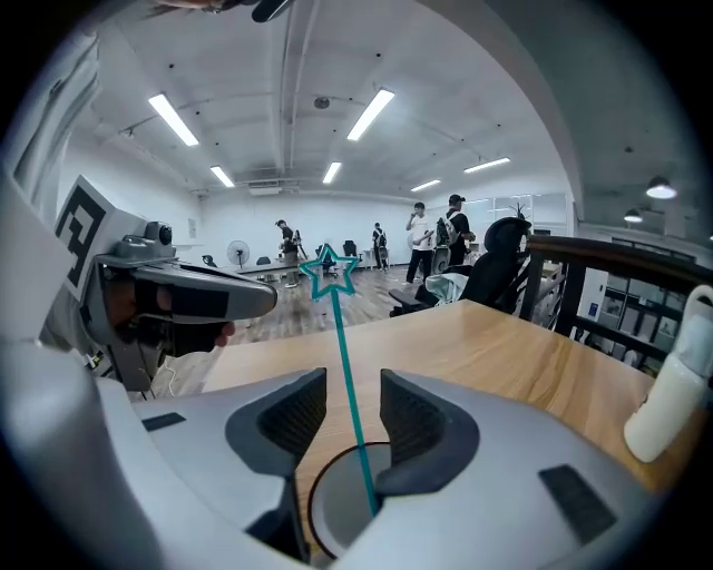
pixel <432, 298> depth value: 4.0 feet.
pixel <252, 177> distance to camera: 12.4 feet.
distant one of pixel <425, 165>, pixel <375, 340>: Pixel <425, 165>.
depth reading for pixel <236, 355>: 1.0 feet.
